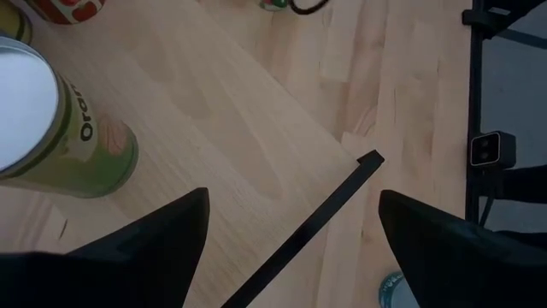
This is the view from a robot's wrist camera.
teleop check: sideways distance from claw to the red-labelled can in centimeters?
left: 18.1 cm
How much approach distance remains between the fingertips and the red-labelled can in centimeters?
15.1 cm
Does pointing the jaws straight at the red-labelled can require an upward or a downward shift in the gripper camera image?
up
